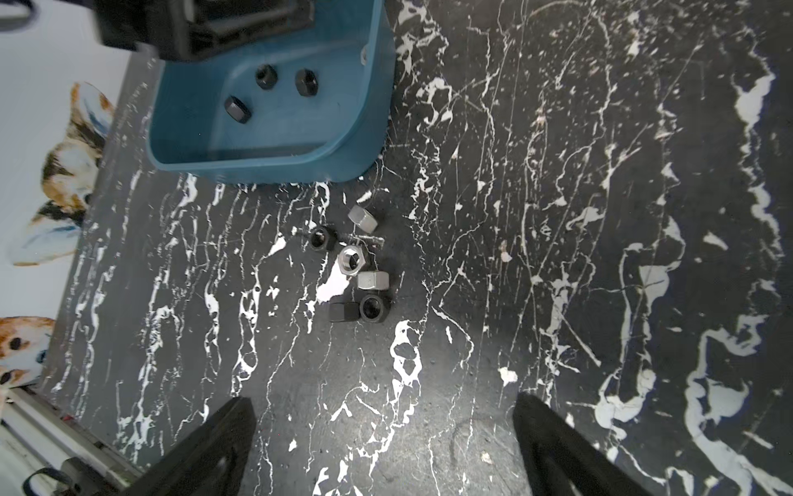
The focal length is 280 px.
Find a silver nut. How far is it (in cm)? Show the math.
Location: (359, 215)
Edges: (350, 209), (375, 228)
Apparent span = √((375 − 350)² + (228 − 209)²) = 31 px
True span ≈ 2.4 cm
Distance = focal length × true span ÷ apparent span = 280 × 2.4 ÷ 31 = 21.7 cm
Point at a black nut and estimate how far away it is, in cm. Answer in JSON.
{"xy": [307, 83], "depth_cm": 27.2}
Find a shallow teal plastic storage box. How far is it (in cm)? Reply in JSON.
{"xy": [307, 138], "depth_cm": 28.0}
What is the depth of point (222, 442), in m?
0.08
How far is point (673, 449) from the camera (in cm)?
14.7
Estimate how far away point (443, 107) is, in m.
0.23
